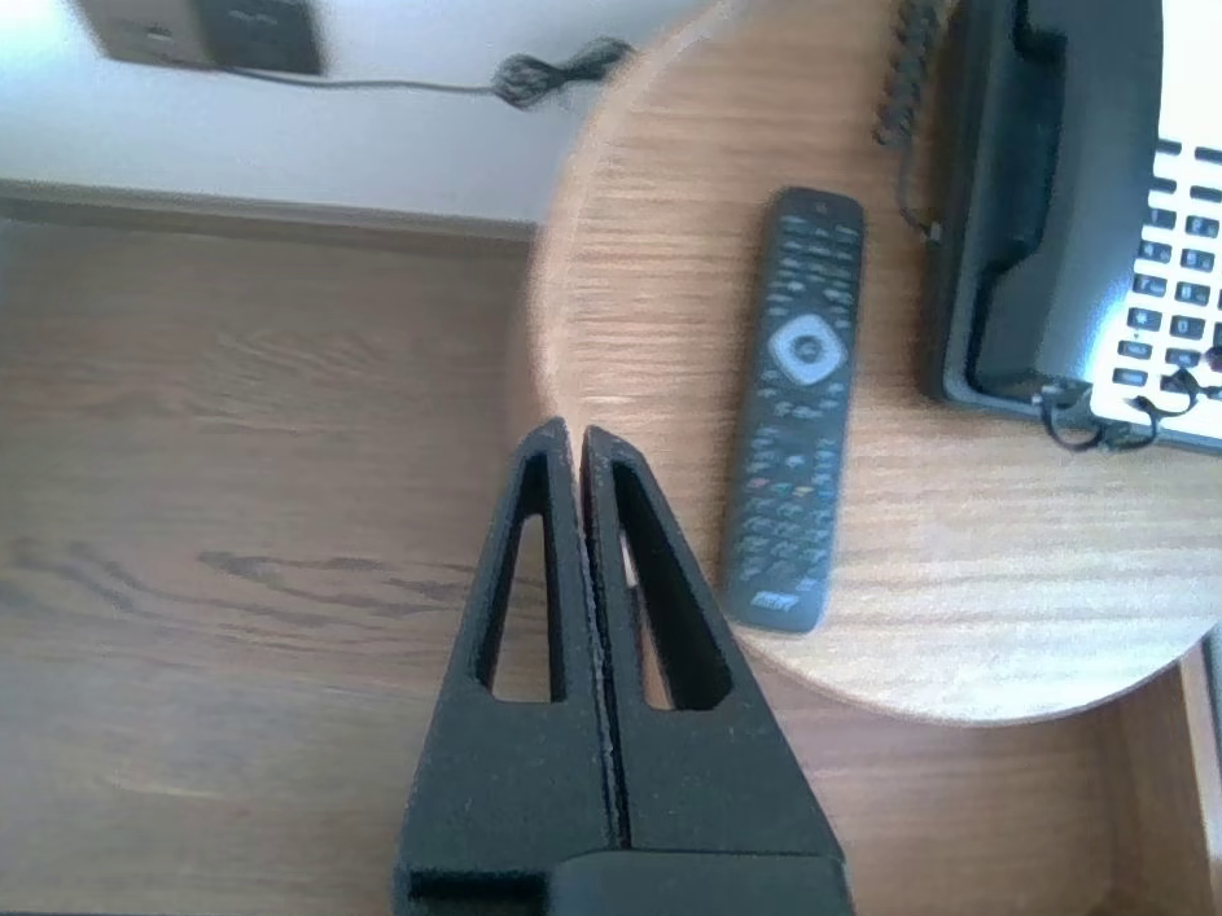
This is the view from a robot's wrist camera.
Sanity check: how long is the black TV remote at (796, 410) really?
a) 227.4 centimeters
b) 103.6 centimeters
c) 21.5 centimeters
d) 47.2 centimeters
c)
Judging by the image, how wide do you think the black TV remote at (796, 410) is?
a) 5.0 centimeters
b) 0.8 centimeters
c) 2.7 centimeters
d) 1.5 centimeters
a)
